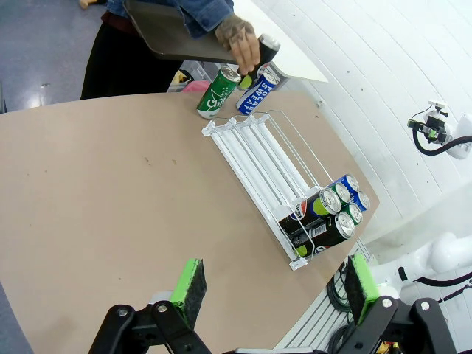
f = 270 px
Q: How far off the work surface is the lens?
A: ~39.4 centimeters
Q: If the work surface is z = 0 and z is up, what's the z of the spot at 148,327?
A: ~28.8 centimeters
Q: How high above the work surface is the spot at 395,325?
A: ~34.8 centimeters
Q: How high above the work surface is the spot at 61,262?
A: ~0.0 centimeters
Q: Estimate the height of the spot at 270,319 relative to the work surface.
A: ~0.0 centimeters
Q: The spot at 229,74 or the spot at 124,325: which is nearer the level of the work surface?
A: the spot at 229,74
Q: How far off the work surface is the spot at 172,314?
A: ~29.2 centimeters
